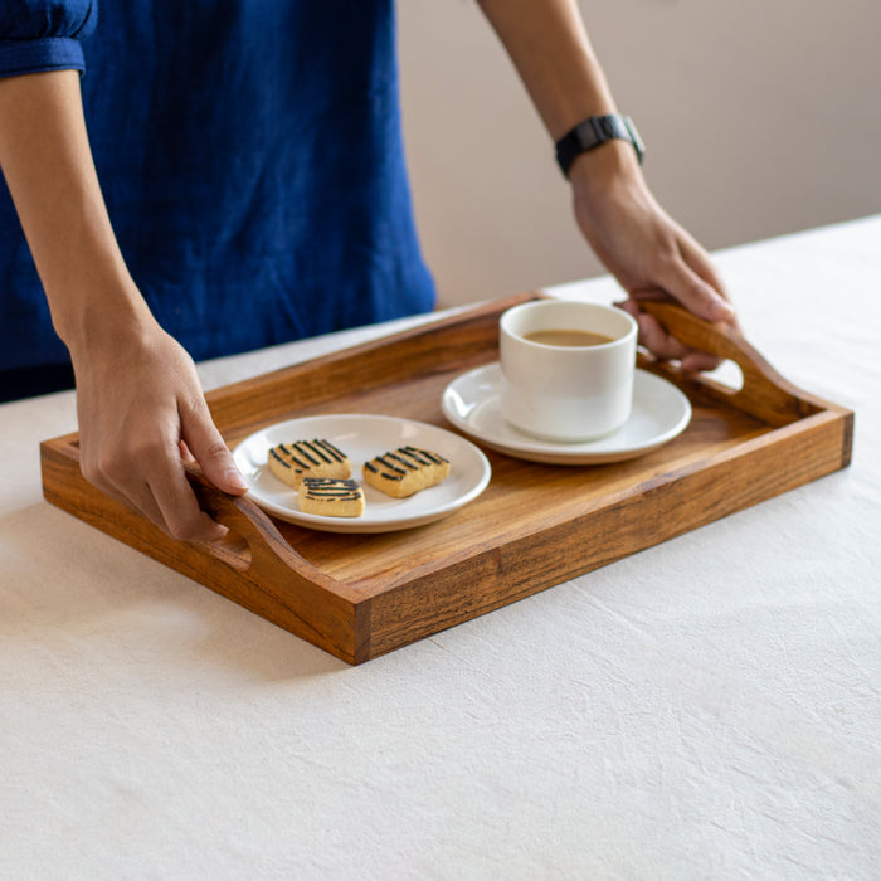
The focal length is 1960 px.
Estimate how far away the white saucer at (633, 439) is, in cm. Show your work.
Edges: (441, 410), (690, 421)
Physical span ≈ 15.6 cm
Apparent span = √((690 − 441)² + (421 − 410)²) = 249 px
Depth = focal length × physical span / apparent span = 1960 × 15.6 / 249 = 122.8 cm
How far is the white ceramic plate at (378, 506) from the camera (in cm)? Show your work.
Edges: (240, 472), (490, 472)
Physical span ≈ 14.6 cm
Apparent span = 490 − 240 = 250 px
Depth = focal length × physical span / apparent span = 1960 × 14.6 / 250 = 114.5 cm
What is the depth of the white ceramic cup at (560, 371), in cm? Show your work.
Edges: (571, 301), (571, 442)
Physical span ≈ 8.6 cm
Apparent span = 442 − 301 = 141 px
Depth = focal length × physical span / apparent span = 1960 × 8.6 / 141 = 119.5 cm
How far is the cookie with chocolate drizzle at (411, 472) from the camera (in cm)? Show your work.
Edges: (368, 485), (439, 455)
Physical span ≈ 4.5 cm
Apparent span = √((439 − 368)² + (485 − 455)²) = 77 px
Depth = focal length × physical span / apparent span = 1960 × 4.5 / 77 = 114.5 cm
